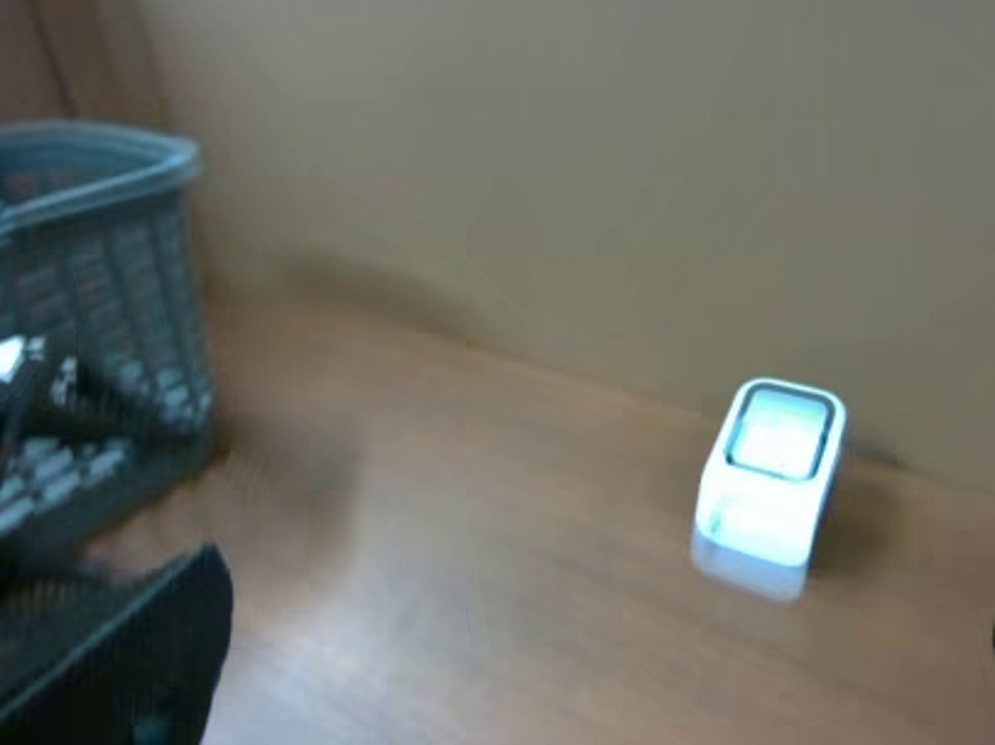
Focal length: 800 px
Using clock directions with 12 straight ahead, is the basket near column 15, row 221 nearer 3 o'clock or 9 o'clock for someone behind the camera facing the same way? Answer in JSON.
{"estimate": "9 o'clock"}
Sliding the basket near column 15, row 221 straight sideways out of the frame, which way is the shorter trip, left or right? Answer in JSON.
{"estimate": "left"}
